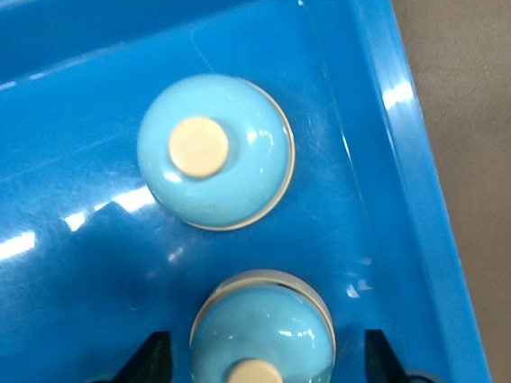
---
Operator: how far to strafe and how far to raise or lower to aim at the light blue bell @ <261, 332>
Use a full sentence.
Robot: For the TCP to aim directly at the light blue bell @ <261, 332>, the required in-plane correction is 0.0 in left and 0.8 in up.
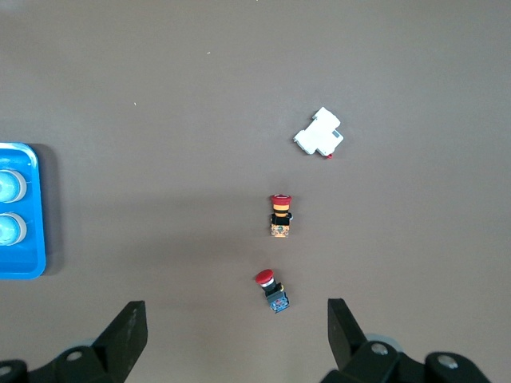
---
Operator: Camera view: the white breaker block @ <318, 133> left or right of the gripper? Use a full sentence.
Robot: Measured against the claw, the white breaker block @ <318, 133> lies right.
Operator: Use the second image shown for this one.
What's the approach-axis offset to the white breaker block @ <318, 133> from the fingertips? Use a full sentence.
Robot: Counting only the direction the gripper points, the white breaker block @ <318, 133> is ahead of the jaw tips by 15.4 in.
